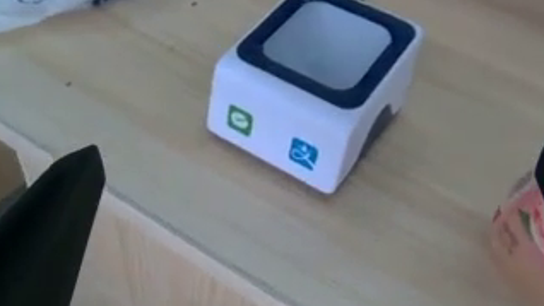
Does the camera see the white barcode scanner at 313,86 at a greater distance than the spot at 94,113? Write 1 for yes and 0 for no.

0

Does the camera see the spot at 106,264 at a greater distance than the spot at 236,105? Write 1 for yes and 0 for no.

1

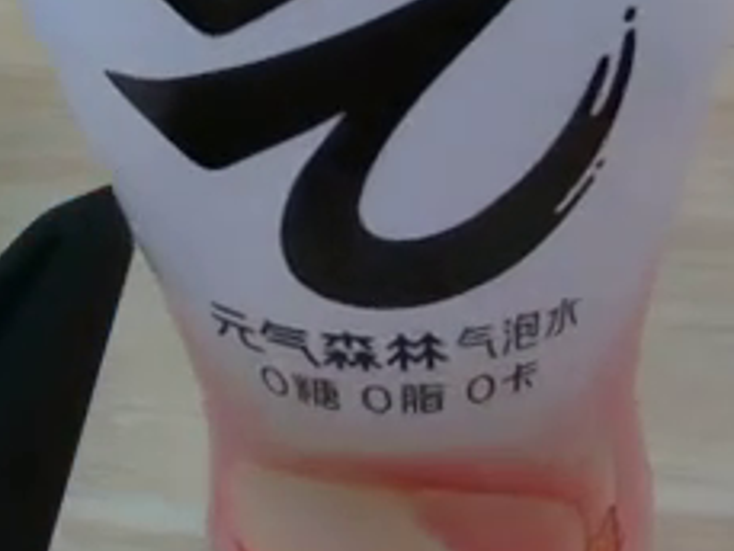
Does the camera see the spot at 40,110 at a greater distance than the spot at 431,139? Write 1 for yes and 0 for no.

1

Does the camera see the bottle at 376,164 at a greater distance than the spot at 697,398? Write 1 for yes and 0 for no.

0

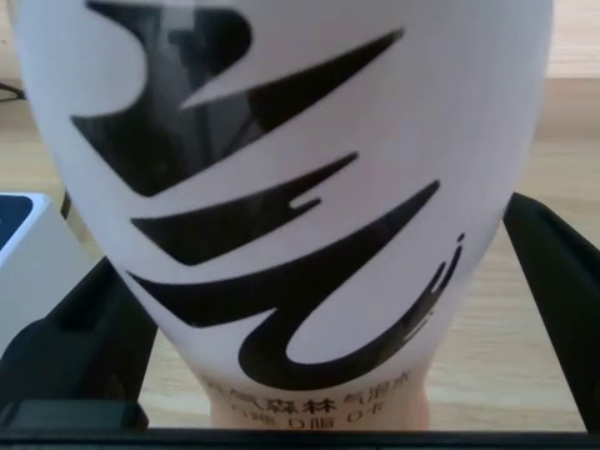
Does the camera see the spot at 546,278 at a greater distance than the spot at 578,203? Write 1 for yes and 0 for no.

0

Does the camera see the spot at 23,261 at a greater distance than the spot at 591,349? Write 1 for yes and 0 for no.

1

